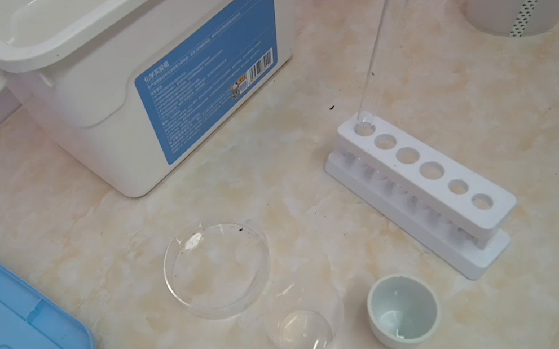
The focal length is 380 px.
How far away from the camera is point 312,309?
288 mm

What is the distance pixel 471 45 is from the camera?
1.543 ft

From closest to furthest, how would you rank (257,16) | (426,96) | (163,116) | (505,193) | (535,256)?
(505,193) → (535,256) → (163,116) → (257,16) → (426,96)

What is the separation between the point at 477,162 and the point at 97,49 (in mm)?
331

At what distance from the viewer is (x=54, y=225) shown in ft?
1.207

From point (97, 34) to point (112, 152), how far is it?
10.1cm

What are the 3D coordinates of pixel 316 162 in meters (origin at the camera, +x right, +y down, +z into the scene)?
(0.035, -0.010, 0.385)

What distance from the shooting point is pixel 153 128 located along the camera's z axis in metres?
0.342

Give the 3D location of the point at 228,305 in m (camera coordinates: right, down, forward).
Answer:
(-0.043, 0.100, 0.296)

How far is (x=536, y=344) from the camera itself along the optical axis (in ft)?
0.854

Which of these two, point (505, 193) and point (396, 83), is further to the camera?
point (396, 83)

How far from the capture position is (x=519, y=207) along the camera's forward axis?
1.082ft

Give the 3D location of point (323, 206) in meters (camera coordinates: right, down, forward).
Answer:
(0.038, 0.029, 0.349)

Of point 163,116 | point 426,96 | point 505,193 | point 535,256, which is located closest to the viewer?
point 505,193

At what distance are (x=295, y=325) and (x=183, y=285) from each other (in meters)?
0.101

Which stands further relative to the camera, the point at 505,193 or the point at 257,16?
the point at 257,16

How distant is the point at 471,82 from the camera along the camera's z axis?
43.2 centimetres

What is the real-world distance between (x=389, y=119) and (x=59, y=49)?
30.7 centimetres

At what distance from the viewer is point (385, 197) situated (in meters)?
0.333

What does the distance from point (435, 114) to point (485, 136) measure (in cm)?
5.1

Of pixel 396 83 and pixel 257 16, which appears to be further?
pixel 396 83

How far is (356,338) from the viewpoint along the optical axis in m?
0.272

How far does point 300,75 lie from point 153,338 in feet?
1.066
